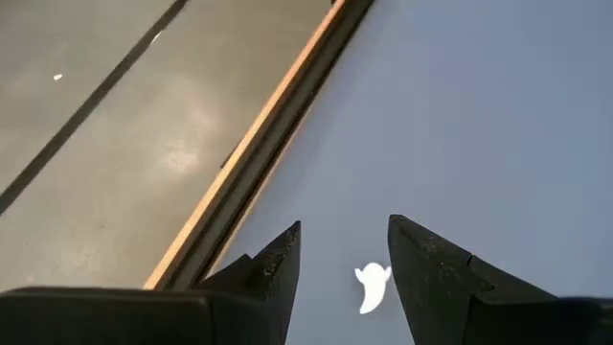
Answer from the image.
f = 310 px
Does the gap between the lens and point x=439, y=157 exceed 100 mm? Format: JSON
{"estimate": true}
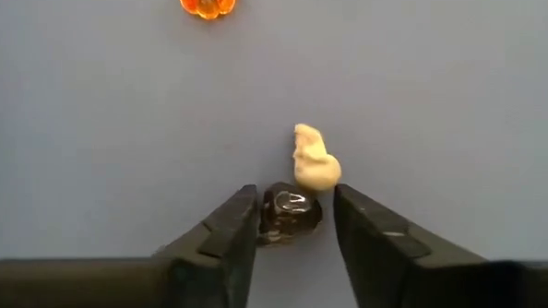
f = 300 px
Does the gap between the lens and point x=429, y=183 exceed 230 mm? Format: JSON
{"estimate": false}
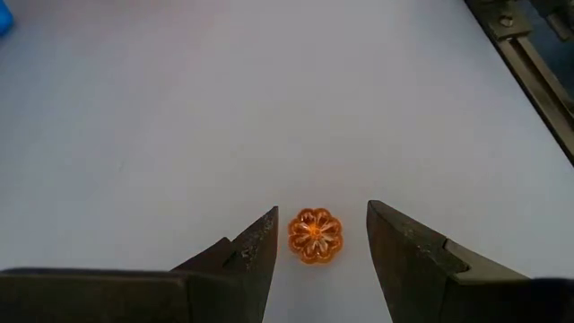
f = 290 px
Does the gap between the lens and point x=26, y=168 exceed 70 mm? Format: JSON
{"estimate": true}
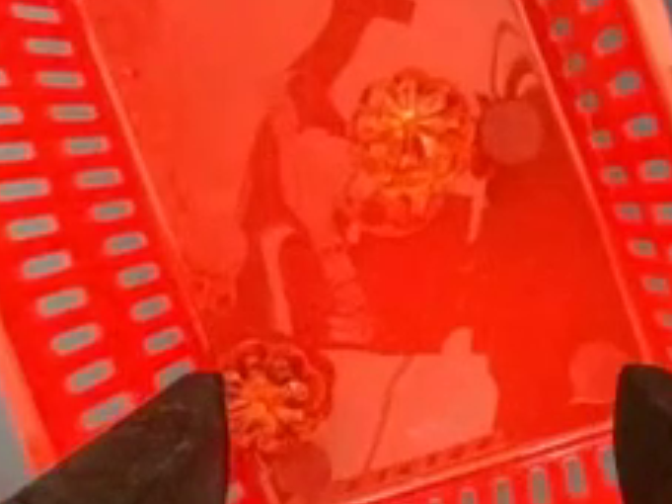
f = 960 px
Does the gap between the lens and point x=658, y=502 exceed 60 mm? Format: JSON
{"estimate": true}
